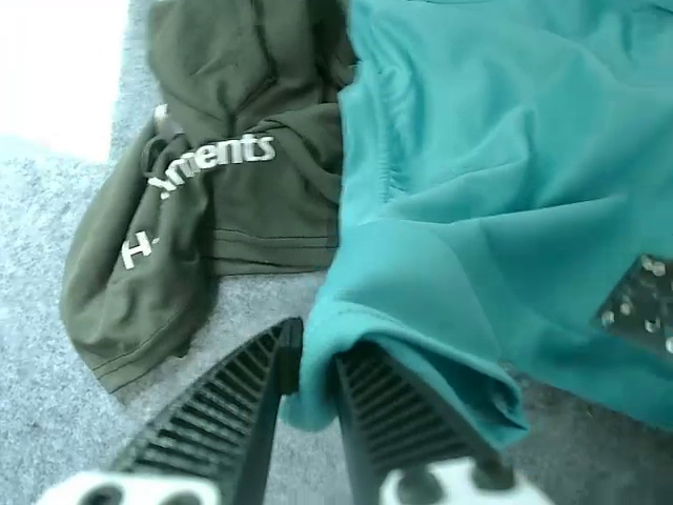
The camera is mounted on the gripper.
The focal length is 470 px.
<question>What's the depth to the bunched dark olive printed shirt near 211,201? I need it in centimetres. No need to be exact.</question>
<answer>28 cm</answer>
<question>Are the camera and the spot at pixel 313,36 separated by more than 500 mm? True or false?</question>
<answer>false</answer>
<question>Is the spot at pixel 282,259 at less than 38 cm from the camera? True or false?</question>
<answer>true</answer>
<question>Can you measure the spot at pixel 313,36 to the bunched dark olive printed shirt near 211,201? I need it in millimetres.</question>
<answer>114 mm</answer>
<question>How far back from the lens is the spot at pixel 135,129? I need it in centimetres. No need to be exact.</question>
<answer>32 cm</answer>
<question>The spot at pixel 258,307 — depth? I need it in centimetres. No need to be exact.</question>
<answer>30 cm</answer>
